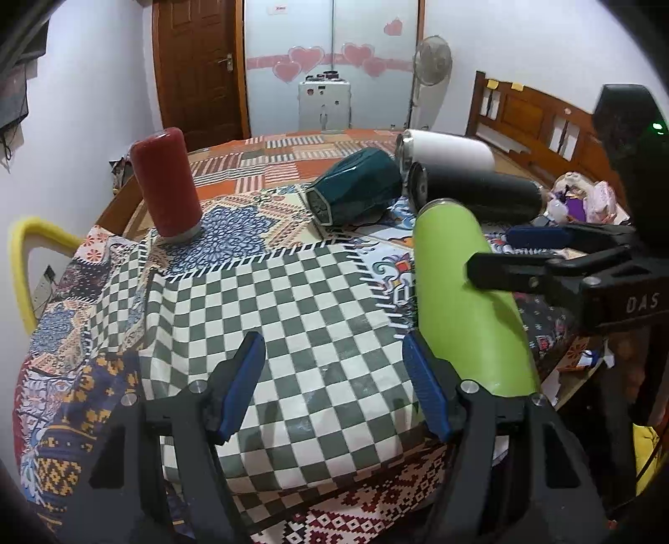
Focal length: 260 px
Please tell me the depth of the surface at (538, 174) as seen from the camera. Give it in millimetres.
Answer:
1032 millimetres
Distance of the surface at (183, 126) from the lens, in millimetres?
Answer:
2013 millimetres
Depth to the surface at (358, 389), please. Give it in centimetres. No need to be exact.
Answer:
14 centimetres
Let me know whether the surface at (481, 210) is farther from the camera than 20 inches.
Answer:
No
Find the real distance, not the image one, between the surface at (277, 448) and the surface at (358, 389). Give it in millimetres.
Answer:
61 millimetres
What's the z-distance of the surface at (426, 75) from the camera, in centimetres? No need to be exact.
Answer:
137 centimetres
